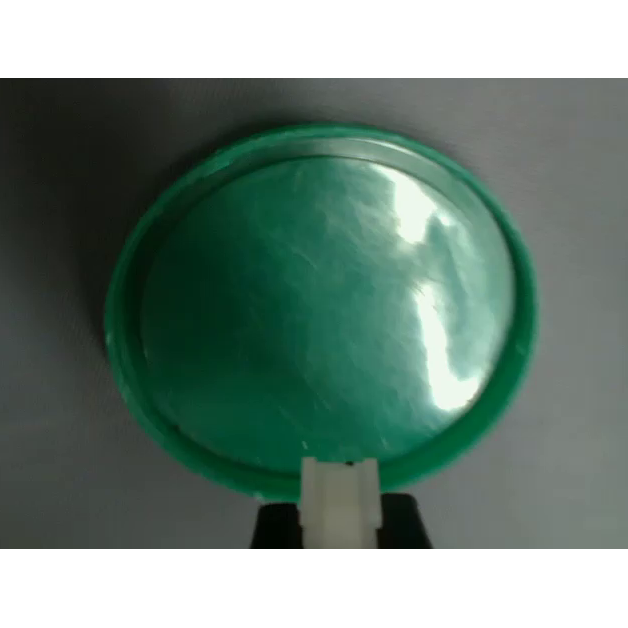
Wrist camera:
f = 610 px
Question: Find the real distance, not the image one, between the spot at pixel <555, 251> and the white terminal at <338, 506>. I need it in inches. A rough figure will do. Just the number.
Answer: 3

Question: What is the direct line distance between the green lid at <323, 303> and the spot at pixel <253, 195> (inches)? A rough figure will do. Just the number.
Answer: 1

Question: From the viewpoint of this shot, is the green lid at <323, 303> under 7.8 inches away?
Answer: yep

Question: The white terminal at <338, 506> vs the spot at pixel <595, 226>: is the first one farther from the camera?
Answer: nope

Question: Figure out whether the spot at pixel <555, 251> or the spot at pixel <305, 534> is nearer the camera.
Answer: spot at pixel <305, 534>

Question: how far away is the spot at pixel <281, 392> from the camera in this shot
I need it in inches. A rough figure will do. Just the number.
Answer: 5

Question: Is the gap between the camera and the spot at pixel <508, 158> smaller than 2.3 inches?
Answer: nope

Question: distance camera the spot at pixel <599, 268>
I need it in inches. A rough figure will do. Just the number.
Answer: 5

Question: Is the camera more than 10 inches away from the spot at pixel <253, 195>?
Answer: nope

